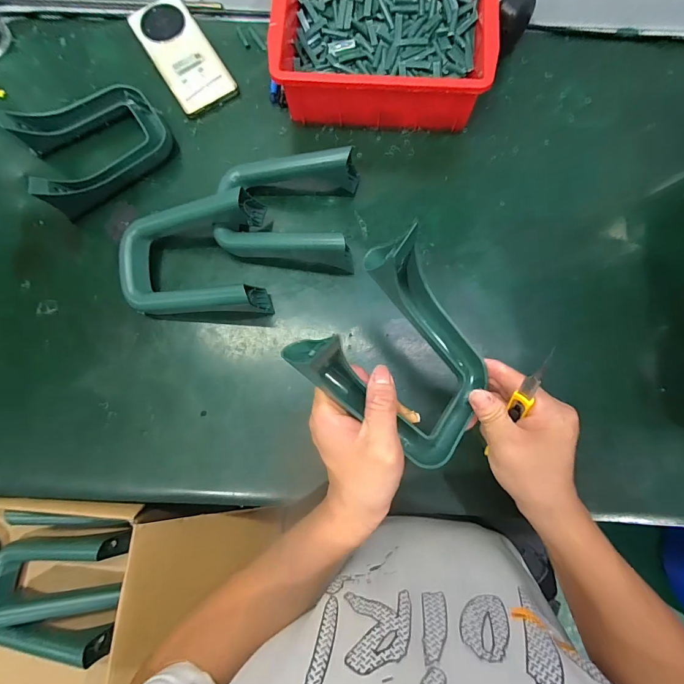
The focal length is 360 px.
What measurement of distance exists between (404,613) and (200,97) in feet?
1.943

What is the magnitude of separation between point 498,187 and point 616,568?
15.74 inches

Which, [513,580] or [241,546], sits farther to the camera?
[241,546]

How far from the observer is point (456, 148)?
45.2 centimetres

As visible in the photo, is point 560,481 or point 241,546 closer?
point 560,481

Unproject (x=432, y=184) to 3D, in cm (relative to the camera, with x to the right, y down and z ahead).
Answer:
(11.3, -19.4, 44.6)

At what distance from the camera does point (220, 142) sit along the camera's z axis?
1.565ft

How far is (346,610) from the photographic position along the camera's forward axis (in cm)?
24.7

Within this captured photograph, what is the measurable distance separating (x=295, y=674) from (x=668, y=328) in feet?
1.631

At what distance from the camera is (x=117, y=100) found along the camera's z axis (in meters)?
0.472

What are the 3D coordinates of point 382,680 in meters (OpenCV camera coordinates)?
(0.022, 0.180, 0.189)

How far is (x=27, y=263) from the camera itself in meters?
0.455

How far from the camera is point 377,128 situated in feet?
1.517

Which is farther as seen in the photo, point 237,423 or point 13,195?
point 13,195

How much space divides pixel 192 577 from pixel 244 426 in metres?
0.189

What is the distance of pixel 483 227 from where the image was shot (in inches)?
16.99

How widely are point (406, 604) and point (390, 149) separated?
473mm

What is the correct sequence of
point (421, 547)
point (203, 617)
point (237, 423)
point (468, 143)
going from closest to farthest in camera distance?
point (203, 617)
point (421, 547)
point (237, 423)
point (468, 143)

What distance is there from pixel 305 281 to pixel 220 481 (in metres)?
0.239

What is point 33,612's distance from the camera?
1.373 feet

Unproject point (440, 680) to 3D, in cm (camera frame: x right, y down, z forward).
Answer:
(5.4, 18.4, 19.2)

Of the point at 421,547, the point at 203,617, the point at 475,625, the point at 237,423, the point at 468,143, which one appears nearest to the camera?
the point at 475,625

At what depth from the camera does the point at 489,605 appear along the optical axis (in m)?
0.258
